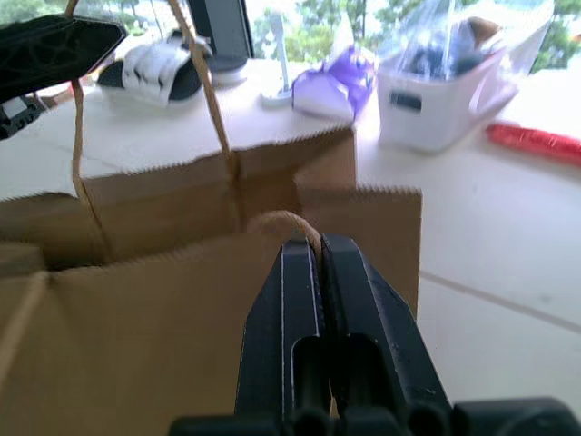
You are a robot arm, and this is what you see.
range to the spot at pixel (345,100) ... 477 millimetres
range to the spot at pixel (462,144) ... 408 millimetres
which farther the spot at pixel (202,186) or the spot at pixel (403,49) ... the spot at pixel (403,49)
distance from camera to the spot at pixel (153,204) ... 186 millimetres
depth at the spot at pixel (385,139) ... 426 millimetres
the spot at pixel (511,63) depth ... 407 millimetres
